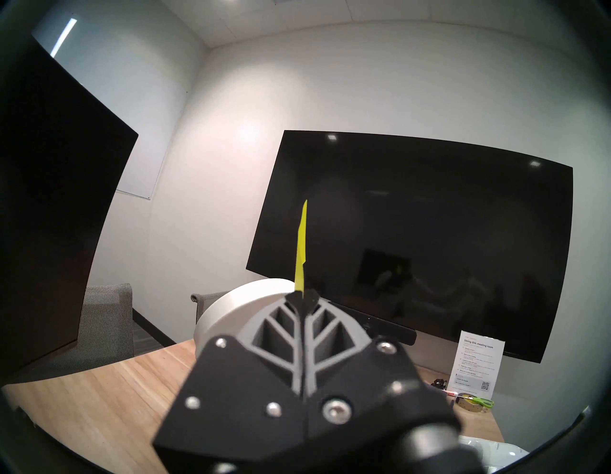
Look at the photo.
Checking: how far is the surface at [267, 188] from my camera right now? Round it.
About 149 centimeters.
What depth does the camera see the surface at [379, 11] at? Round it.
About 144 centimeters.
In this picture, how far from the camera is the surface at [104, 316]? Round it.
About 62 centimeters.
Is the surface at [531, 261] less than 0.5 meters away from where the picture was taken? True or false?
False.
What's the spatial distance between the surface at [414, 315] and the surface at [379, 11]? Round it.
About 210 centimeters.
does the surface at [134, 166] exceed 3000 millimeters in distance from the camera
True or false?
False.
